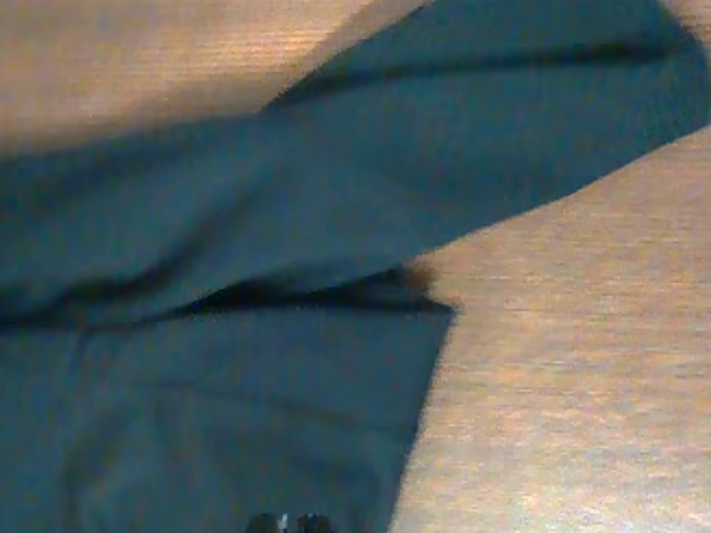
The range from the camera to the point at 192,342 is 9.9 inches.
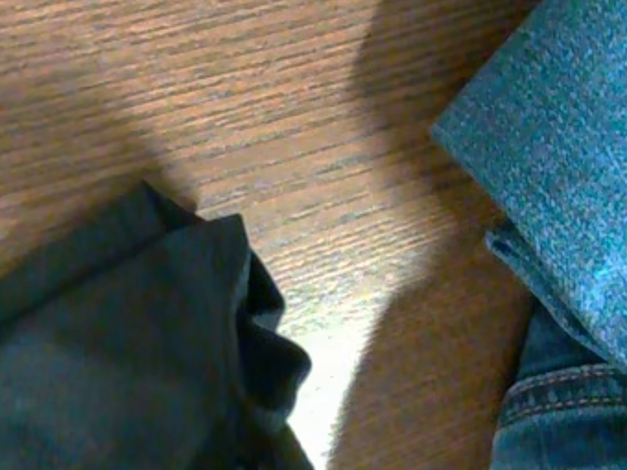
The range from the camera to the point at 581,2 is 5.4 inches.
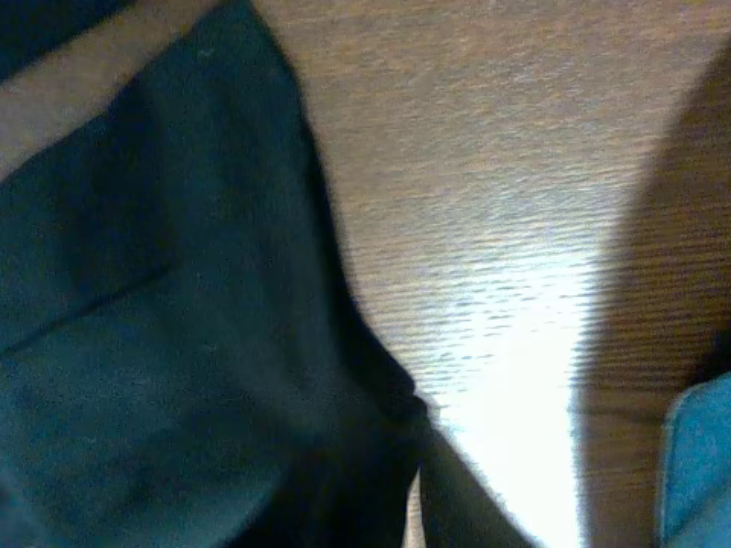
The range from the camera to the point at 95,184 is 5.8 inches.
